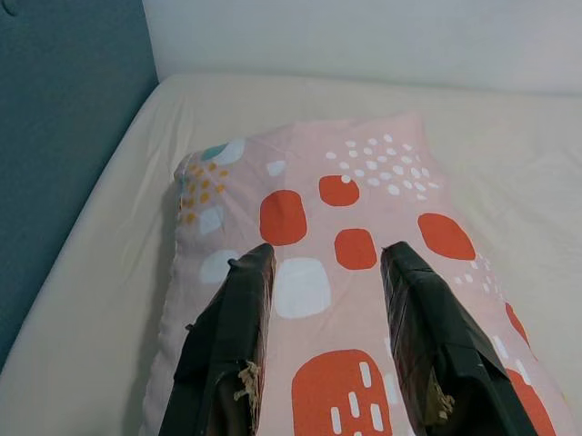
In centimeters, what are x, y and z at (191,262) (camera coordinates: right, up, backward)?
(-10.1, -4.8, -36.8)

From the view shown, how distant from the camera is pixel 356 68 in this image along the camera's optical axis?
92.5 cm

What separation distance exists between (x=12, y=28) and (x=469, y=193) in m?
0.698

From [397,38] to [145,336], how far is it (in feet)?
2.746

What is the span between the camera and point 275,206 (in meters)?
0.377

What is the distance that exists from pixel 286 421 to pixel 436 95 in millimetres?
868

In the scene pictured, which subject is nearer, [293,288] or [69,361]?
[293,288]

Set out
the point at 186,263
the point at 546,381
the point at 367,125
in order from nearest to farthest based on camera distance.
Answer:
1. the point at 546,381
2. the point at 186,263
3. the point at 367,125

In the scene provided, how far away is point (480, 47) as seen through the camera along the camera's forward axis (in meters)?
0.895

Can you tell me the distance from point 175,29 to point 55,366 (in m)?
0.755

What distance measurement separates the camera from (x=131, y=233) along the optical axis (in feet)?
1.798

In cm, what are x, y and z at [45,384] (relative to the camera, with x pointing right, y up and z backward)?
(-27.1, -18.6, -40.0)

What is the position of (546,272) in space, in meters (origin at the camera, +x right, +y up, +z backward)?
(0.365, -0.083, -0.528)

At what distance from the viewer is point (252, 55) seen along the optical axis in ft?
2.965

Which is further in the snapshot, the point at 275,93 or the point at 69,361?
the point at 275,93

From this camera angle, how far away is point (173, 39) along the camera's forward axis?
87.6cm

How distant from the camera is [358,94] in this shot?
87.9 centimetres

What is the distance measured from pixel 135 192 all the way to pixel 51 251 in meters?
0.152

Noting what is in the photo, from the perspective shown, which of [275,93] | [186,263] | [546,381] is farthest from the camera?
[275,93]

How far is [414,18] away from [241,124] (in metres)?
0.483

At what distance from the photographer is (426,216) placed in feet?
1.227

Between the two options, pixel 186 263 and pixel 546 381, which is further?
pixel 186 263

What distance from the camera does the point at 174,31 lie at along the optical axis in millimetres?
865
